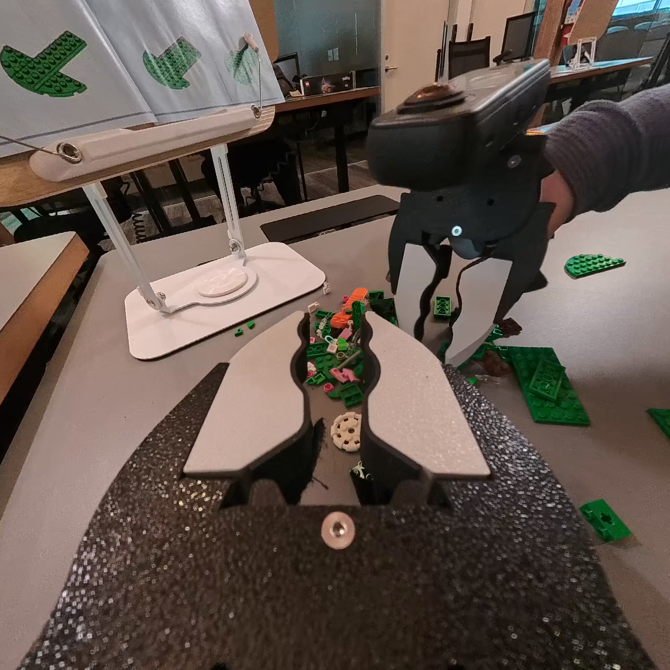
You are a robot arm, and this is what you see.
Would you say the grey worktop at (90, 417) or the grey sleeve at (616, 145) is farther from the camera?
the grey worktop
Please determine how far apart the grey worktop at (90, 417) and the grey sleeve at (616, 145) are. Roughly is fine.
417 millimeters
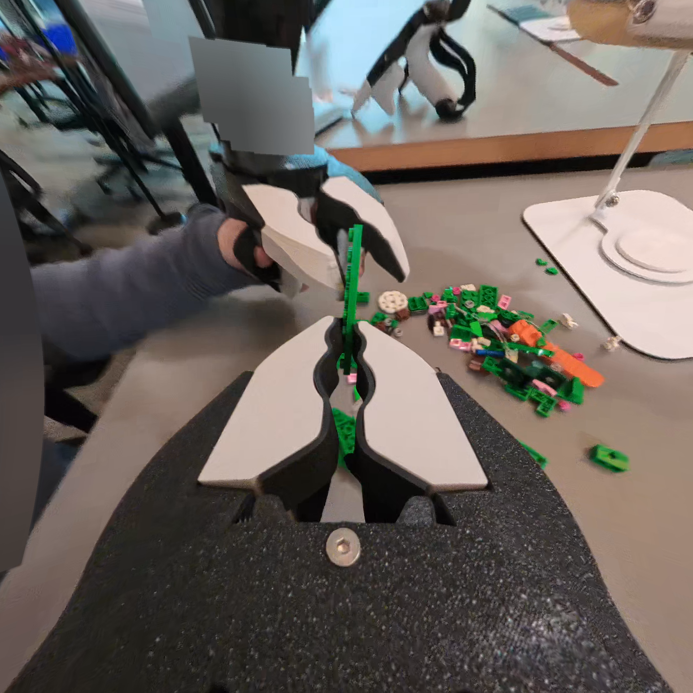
Would you say the point at (627, 323) or the thin green lego plate at (353, 277) is farther from the camera?
the point at (627, 323)
Please determine how far apart the grey table at (469, 210) and the thin green lego plate at (353, 277) are. Roughly is fine.
326 millimeters
